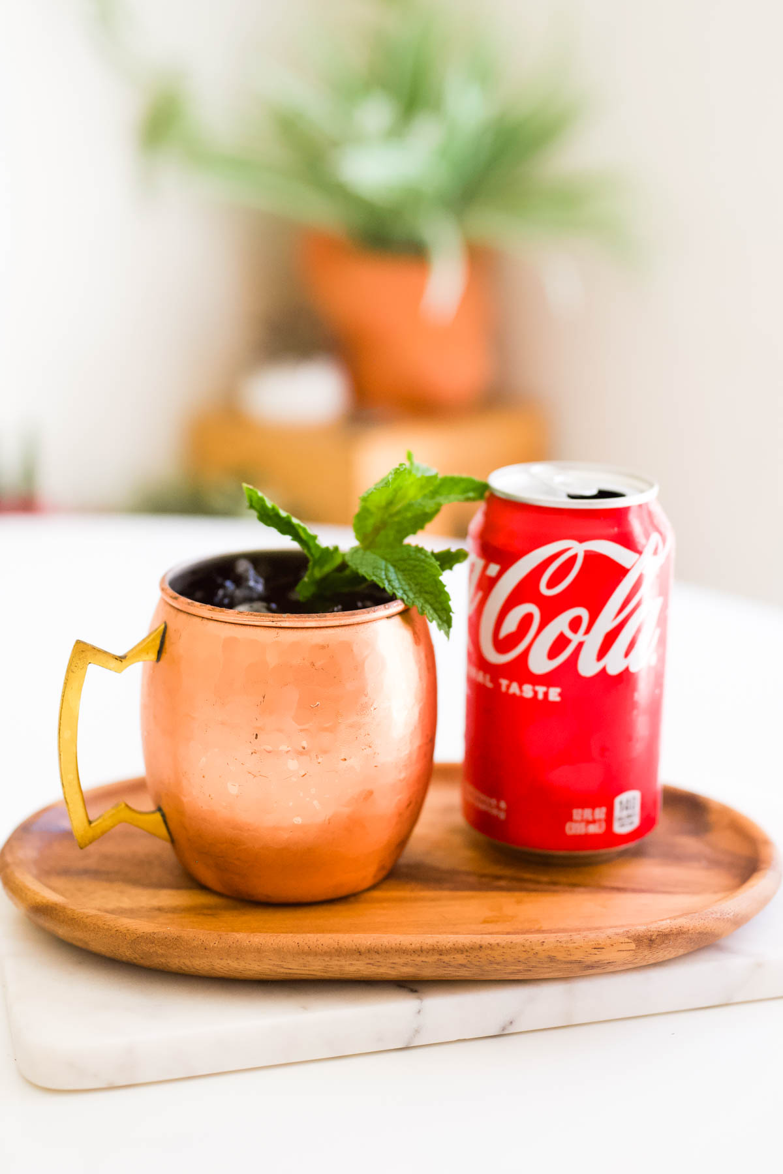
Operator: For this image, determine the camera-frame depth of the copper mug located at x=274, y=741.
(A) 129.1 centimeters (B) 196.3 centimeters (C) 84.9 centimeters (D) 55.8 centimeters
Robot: D
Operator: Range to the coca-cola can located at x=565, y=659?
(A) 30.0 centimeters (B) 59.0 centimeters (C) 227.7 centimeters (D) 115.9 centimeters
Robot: B
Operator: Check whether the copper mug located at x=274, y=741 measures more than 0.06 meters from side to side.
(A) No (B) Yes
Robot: B
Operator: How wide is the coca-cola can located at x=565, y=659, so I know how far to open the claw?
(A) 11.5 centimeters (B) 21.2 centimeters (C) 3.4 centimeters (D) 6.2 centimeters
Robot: D
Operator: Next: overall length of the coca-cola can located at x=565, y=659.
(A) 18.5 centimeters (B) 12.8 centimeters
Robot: B
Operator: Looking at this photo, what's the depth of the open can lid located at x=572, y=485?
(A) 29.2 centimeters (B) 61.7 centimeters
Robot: B
